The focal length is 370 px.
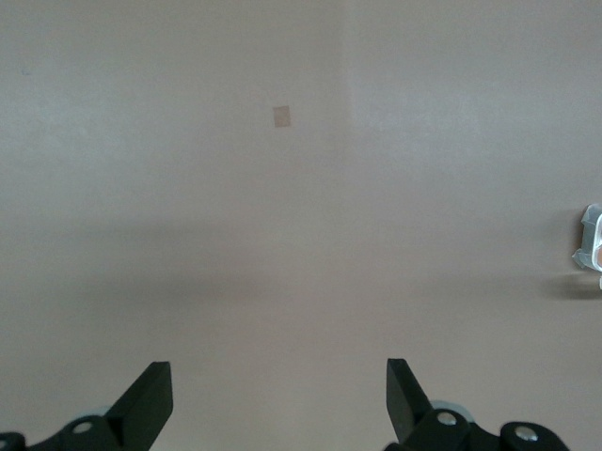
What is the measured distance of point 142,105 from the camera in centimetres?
53.2

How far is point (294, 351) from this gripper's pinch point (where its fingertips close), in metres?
0.460

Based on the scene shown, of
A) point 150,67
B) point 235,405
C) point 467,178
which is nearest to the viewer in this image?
point 150,67

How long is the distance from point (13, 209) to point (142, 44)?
1.050 feet

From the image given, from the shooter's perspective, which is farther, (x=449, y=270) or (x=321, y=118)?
(x=449, y=270)

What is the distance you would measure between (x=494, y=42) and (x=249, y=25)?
355 millimetres

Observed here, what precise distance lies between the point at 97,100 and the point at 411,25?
46.9 cm

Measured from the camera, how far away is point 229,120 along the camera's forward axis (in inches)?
21.19

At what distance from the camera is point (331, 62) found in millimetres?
527

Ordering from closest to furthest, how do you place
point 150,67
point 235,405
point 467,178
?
point 150,67
point 467,178
point 235,405

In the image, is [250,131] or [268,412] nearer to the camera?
[250,131]

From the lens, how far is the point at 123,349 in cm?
59.6

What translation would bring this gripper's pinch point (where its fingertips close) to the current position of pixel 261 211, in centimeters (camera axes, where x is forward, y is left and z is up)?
(39.8, 5.6, 9.0)

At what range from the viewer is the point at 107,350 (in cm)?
59.6

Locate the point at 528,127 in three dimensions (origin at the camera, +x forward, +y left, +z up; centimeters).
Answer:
(54.8, -34.0, 15.5)

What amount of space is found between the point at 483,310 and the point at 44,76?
76.3cm

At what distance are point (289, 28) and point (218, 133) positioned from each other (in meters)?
0.181

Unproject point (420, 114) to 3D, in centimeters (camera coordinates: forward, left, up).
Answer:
(54.2, -17.4, 17.2)

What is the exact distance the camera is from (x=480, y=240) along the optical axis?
57.6 cm

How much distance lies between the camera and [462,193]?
56.3 cm

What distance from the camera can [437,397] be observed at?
0.622 m

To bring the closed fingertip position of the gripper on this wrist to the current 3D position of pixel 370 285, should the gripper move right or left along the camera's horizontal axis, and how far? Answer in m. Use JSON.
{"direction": "right", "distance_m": 0.116}

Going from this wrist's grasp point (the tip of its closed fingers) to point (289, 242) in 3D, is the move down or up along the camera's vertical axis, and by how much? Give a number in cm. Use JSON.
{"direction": "up", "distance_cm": 4.1}

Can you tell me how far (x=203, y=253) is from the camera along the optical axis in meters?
0.571

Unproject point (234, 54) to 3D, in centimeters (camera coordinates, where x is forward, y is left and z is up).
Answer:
(52.3, 10.0, 25.2)

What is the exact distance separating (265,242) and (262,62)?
26.7cm
